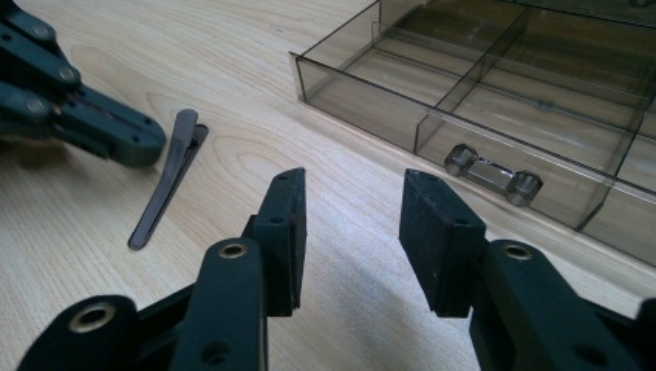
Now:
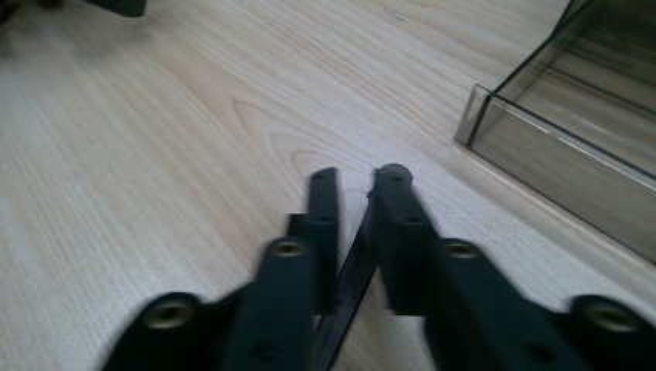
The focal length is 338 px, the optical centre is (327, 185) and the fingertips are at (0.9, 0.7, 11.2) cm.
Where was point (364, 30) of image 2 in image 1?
[252, 40]
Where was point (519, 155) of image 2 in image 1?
[341, 103]
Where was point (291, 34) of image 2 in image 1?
[198, 48]
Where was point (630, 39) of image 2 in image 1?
[434, 26]
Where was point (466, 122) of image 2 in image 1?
[296, 82]
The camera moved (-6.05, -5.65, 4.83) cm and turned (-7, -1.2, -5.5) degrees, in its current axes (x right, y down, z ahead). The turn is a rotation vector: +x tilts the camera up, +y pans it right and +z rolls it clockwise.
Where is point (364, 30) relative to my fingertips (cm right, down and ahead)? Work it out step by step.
Match in image 1: (252, 40)
Lens distortion: small
Without the rotation = (252, 40) rotated by (7, 1.2, 5.5) degrees = (272, -18)
Disparity in x = 272 - 364 = -92 px
Pixels from centre = 272 - 327 = -55 px
Depth = (focal length · move right - pixels from centre · move ahead) / disparity = (338 · (-6.05) - (-55) · 4.83) / (-92) = (-2044.9 - (-265.65)) / (-92) = -1779.25 / (-92) = 19.3 cm
Right of the camera = (x - centre x) · depth / focal length = (364 - 327) · 19.3 / 338 = 2.1 cm
Down from the camera = (y - centre y) · depth / focal length = (30 - 185) · 19.3 / 338 = -8.9 cm
Offset = (right, down, depth) - fingertips = (2.1, -8.9, 19.3) - (0.9, 0.7, 11.2) = (1.2, -9.6, 8.1) cm
Between the fingers? no
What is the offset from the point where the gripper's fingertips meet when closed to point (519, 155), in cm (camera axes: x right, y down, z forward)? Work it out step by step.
Match in image 1: (341, 103)
Lens distortion: small
Without the rotation = (341, 103) rotated by (7, 1.2, 5.5) degrees = (359, 60)
Disparity in x = 359 - 519 = -160 px
Pixels from centre = 359 - 327 = 32 px
Depth = (focal length · move right - pixels from centre · move ahead) / disparity = (338 · (-6.05) - 32 · 4.83) / (-160) = (-2044.9 - 154.56) / (-160) = -2199.46 / (-160) = 13.7 cm
Right of the camera = (x - centre x) · depth / focal length = (519 - 327) · 13.7 / 338 = 7.8 cm
Down from the camera = (y - centre y) · depth / focal length = (155 - 185) · 13.7 / 338 = -1.2 cm
Offset = (right, down, depth) - fingertips = (7.8, -1.2, 13.7) - (0.9, 0.7, 11.2) = (6.9, -1.9, 2.5) cm
Between the fingers? no
